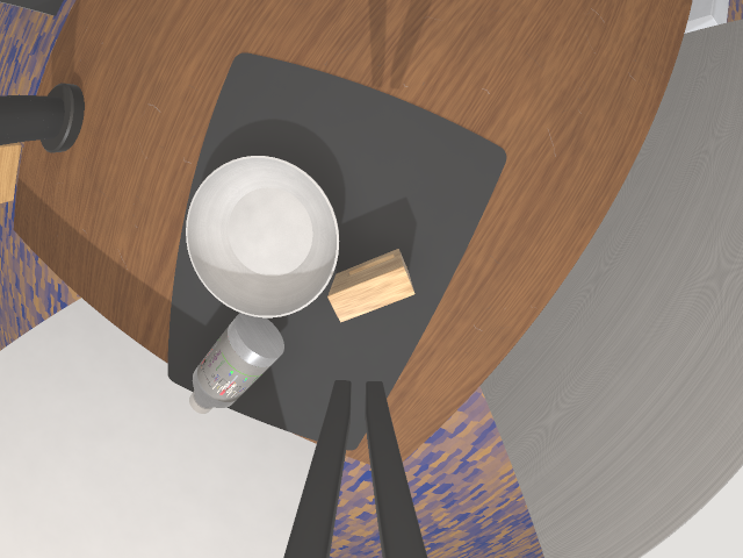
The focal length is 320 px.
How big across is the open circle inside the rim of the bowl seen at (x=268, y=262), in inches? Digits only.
5.4
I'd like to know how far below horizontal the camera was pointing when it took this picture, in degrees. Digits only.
70
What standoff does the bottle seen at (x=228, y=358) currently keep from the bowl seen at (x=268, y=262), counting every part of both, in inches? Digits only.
0.4
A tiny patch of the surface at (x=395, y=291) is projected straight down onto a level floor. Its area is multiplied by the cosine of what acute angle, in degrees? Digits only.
0
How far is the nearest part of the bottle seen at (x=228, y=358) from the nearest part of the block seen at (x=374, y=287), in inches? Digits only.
3.1
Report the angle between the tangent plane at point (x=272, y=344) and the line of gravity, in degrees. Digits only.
0
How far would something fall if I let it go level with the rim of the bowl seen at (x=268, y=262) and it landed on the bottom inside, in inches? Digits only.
1.3
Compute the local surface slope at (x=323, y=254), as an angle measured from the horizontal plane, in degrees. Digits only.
43
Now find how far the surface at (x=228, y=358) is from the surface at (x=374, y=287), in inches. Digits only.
6.0
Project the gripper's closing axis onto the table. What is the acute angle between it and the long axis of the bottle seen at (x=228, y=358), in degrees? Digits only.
48
